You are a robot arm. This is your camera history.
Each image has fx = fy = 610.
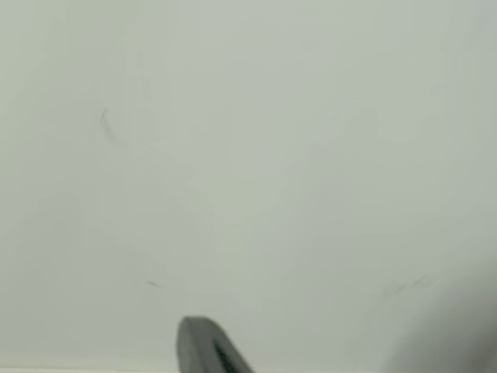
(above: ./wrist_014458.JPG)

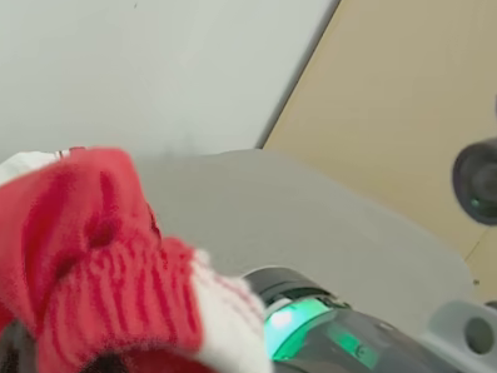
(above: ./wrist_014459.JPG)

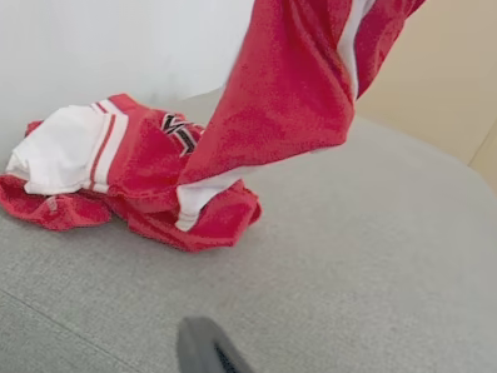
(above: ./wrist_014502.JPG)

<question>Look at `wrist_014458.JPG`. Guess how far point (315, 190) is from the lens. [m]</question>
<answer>0.685</answer>
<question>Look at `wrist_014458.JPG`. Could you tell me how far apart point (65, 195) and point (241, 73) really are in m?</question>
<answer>0.196</answer>
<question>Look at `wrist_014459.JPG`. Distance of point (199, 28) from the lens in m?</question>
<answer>1.208</answer>
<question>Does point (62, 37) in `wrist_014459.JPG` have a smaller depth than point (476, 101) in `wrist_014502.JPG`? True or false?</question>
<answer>True.</answer>
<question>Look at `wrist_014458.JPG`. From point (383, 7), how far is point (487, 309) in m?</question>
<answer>0.404</answer>
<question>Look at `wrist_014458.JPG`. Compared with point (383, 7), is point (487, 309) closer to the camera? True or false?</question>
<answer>False.</answer>
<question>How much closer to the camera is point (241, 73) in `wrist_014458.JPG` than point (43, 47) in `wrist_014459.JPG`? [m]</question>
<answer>0.233</answer>
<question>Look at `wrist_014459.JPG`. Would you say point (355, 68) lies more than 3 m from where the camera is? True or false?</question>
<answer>False.</answer>
